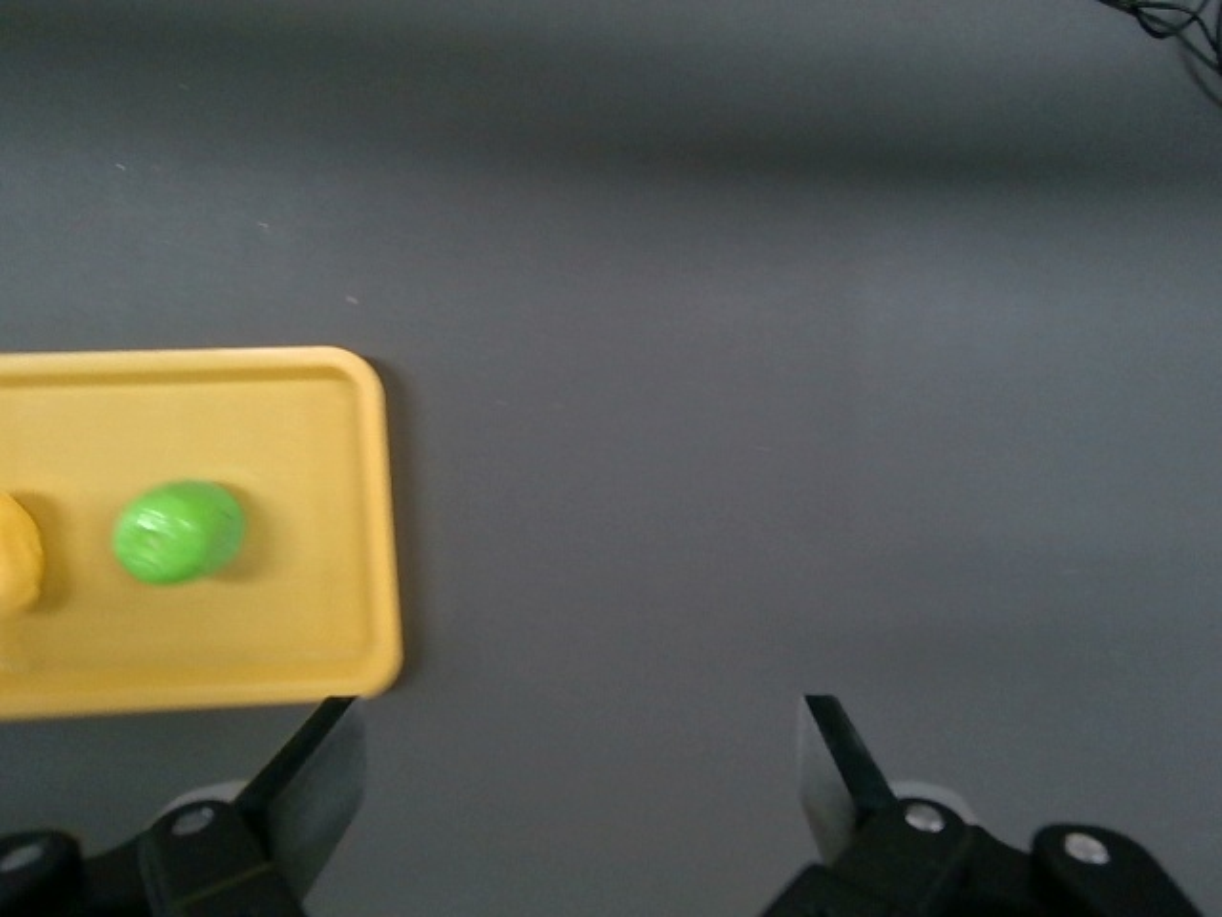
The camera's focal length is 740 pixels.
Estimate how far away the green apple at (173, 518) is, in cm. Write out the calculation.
Physical span ≈ 7.1 cm
Opposite edges: (163, 485), (194, 579)
Span in the image = √((194 - 163)² + (579 - 485)²) = 99 px
Distance from the camera = focal length · physical span / span in the image = 740 · 7.1 / 99 = 53.1 cm
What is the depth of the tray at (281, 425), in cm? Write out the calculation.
Physical span ≈ 26.8 cm
Opposite edges: (192, 352), (202, 705)
Span in the image = √((202 - 192)² + (705 - 352)²) = 353 px
Distance from the camera = focal length · physical span / span in the image = 740 · 26.8 / 353 = 56.2 cm
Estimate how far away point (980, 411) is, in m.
0.603
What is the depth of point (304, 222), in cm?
54.3
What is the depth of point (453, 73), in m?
0.540
